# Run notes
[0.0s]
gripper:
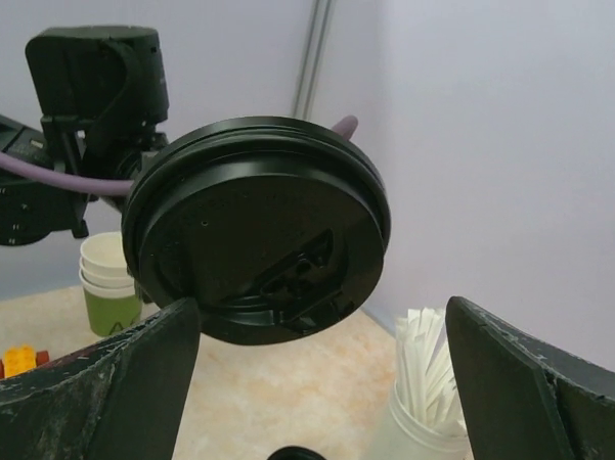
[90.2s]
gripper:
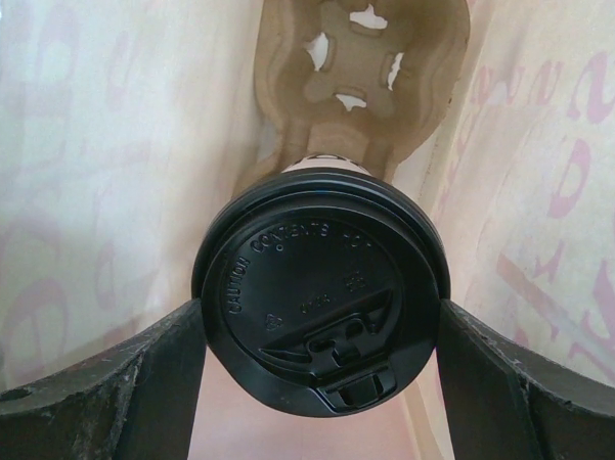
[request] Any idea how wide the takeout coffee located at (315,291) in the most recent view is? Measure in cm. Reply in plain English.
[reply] Close to 7.5 centimeters.
